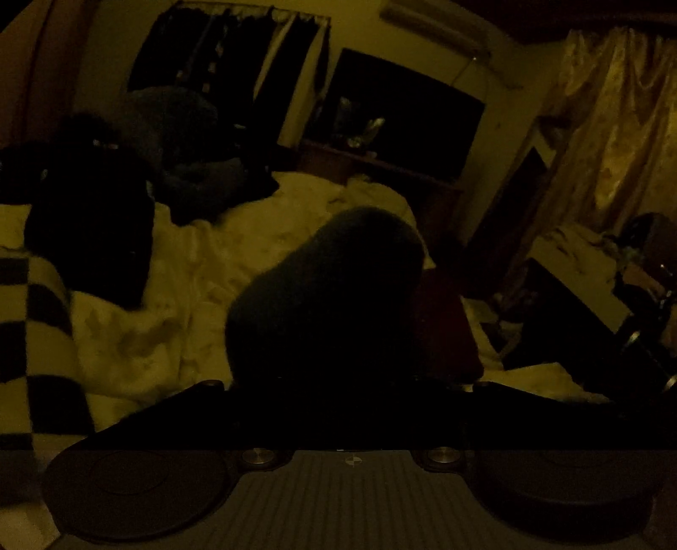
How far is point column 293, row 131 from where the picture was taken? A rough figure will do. Roughly 1.72 meters
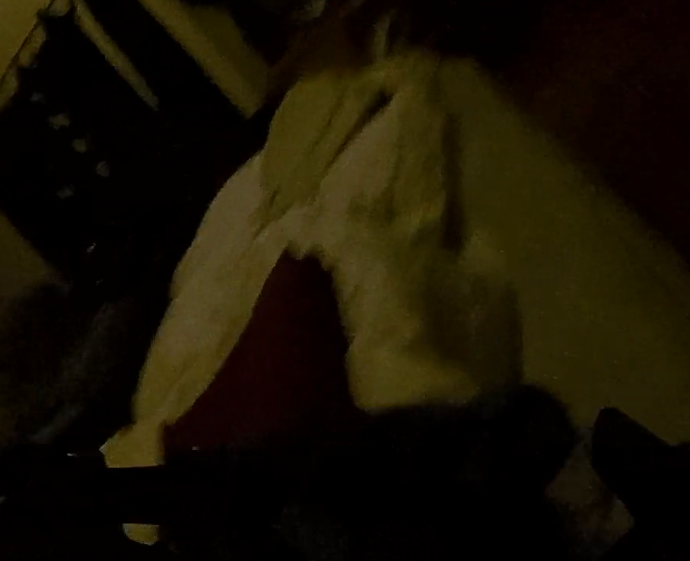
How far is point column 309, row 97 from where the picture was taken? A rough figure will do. Roughly 0.86 meters
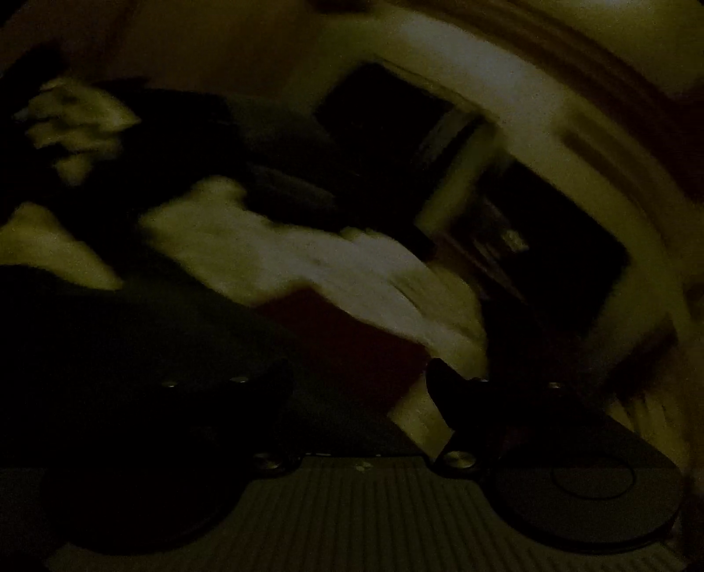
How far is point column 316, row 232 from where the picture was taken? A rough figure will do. Roughly 0.88 meters
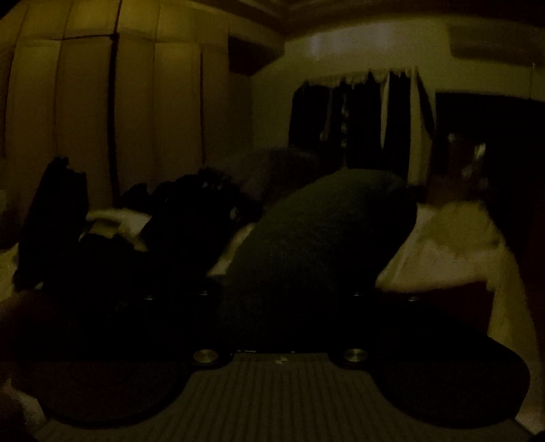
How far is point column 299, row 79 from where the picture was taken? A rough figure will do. Roughly 2.38 meters
